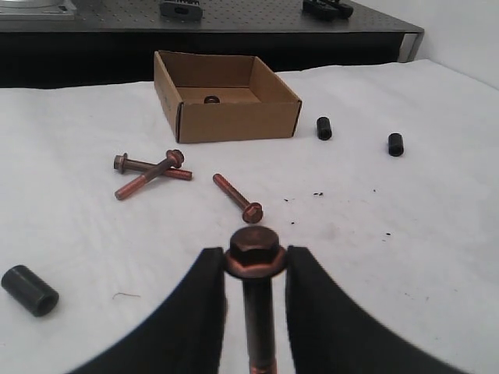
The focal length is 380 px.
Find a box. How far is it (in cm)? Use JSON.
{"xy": [257, 108], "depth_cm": 43.4}
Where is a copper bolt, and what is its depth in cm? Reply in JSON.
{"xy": [252, 209], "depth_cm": 32.9}
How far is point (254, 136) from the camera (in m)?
0.454
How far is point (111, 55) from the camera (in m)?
0.552
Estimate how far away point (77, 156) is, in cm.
37.7
